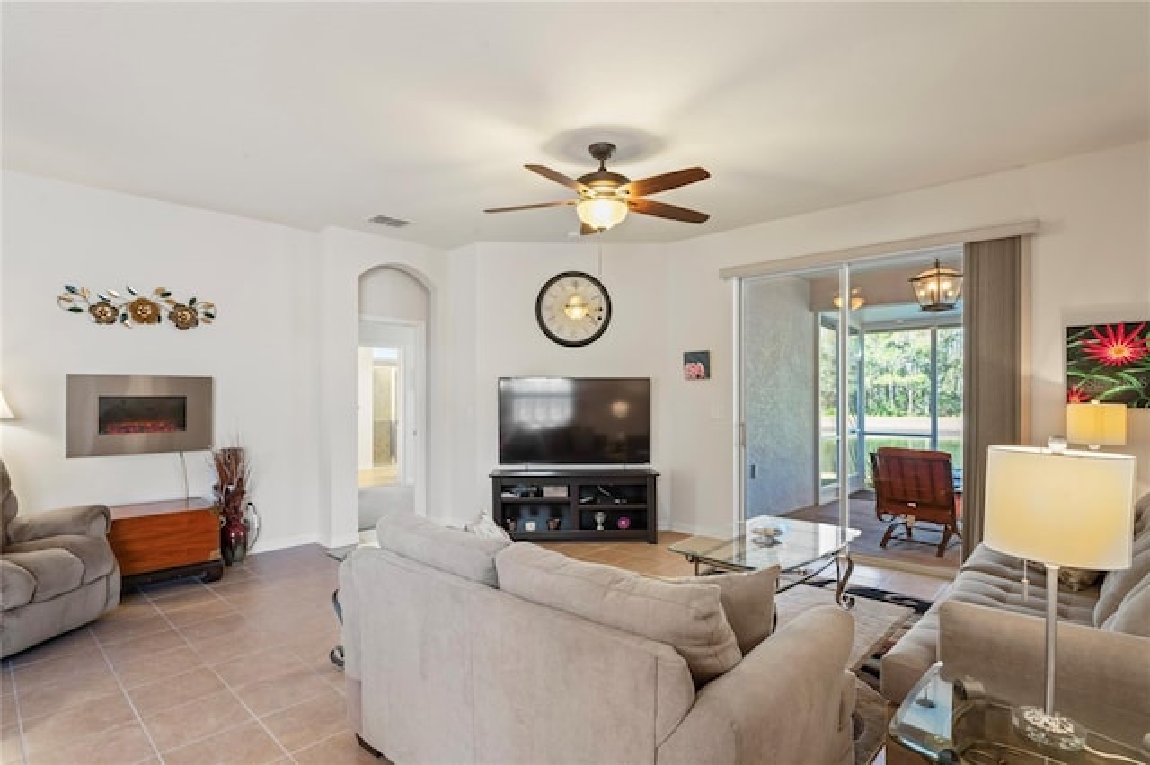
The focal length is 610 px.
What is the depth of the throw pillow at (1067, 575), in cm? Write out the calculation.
Edges: (1021, 574), (1100, 581)
Real size ≈ 37.0 cm
Size in pixels = √((1100 − 1021)² + (581 − 574)²) = 79 px
Distance from the camera = focal length × real size ÷ size in pixels = 610 × 37.0 ÷ 79 = 285.7 cm
